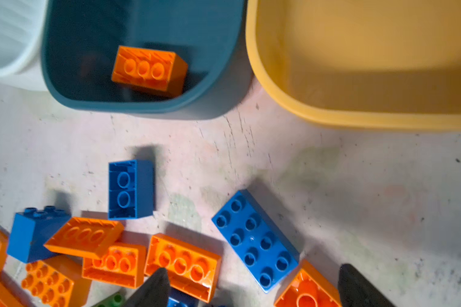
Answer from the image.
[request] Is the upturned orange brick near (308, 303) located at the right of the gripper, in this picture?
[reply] Yes
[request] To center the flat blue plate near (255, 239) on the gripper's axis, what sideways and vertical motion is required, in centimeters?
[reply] Right 0.4 cm / down 2.9 cm
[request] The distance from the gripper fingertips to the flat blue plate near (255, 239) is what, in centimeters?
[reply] 5.5 cm
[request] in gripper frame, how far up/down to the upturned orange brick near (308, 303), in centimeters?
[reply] Down 5.3 cm
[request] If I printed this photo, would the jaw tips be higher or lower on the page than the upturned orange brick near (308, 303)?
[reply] Higher
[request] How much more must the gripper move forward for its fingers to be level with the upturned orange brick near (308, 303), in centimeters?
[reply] 1.9 cm
